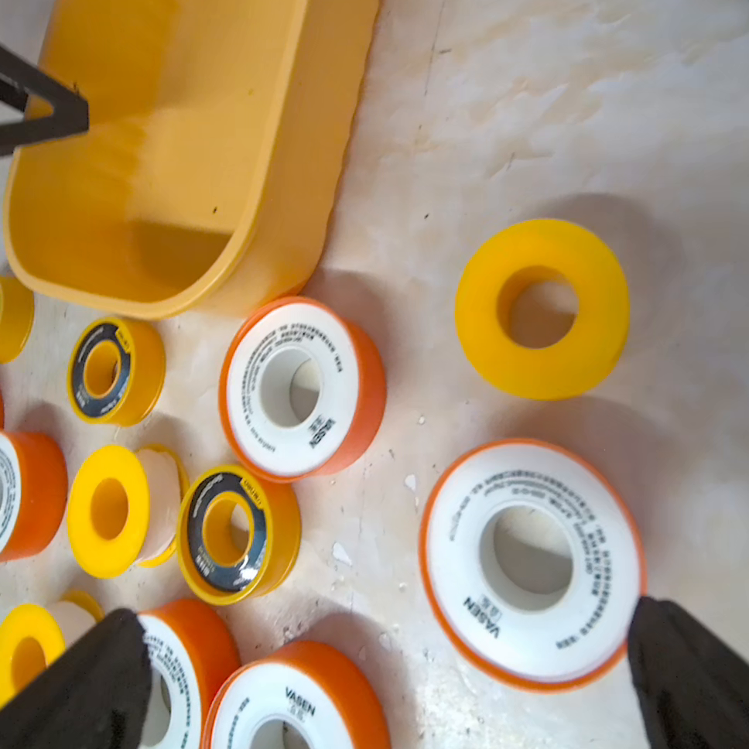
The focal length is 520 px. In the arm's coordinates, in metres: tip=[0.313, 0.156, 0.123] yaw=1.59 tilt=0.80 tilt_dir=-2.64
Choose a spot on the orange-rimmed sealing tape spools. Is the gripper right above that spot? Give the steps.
Orange-rimmed sealing tape spools: pixel (531, 566)
Spot straight below the gripper: (524, 553)
Error right in the image ≈ 0.002 m
Error up in the image ≈ -0.004 m
Image right, in the arm's axes = (cos(yaw), sin(yaw)) = (cos(1.59), sin(1.59)) = (-0.019, 1.000)
Image up, in the arm's axes = (-sin(yaw), cos(yaw)) = (-1.000, -0.019)
Move = error right × image right + error up × image up = 0.002 × (-0.019, 1.000) + (-0.004) × (-1.000, -0.019) = (0.004, 0.002) m
New position = tip + move = (0.313, 0.156) + (0.004, 0.002) = (0.317, 0.158) m
Distance to move = √(0.004² + 0.002²) = 0.004 m
Lined up (within 0.02 m)? 0.004 < 0.02, so yes
